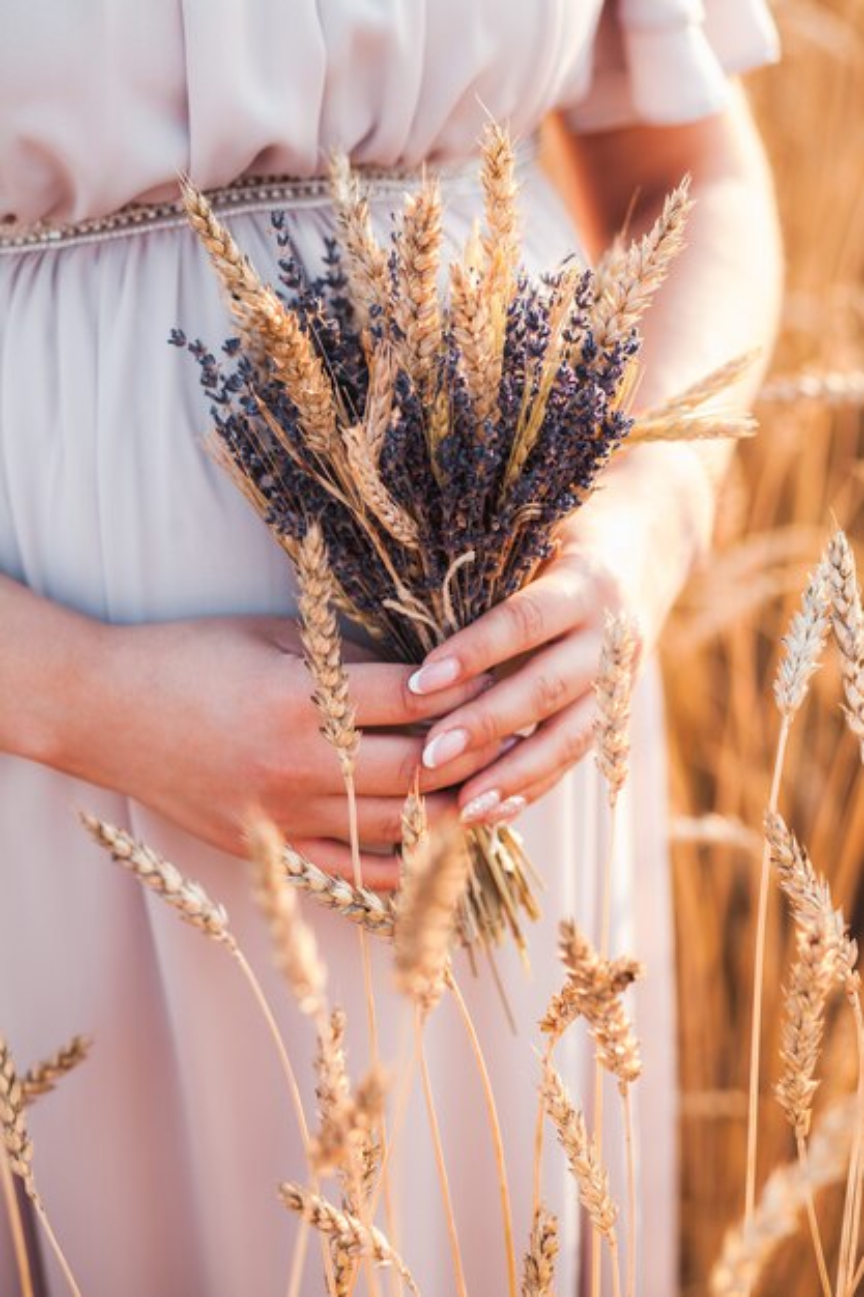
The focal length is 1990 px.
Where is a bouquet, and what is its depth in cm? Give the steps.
Position in the image: (434, 419)
Edge pixels: (421, 183), (477, 941)
Size in pixels = sqrt((477 - 421)^2 + (941 - 183)^2) = 760 px
Physical size: about 32.0 cm
Distance from the camera = focal length * physical size / size in pixels = 1990 * 32.0 / 760 = 83.8 cm
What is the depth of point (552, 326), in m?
0.844
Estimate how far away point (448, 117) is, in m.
0.993
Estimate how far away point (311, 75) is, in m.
0.930
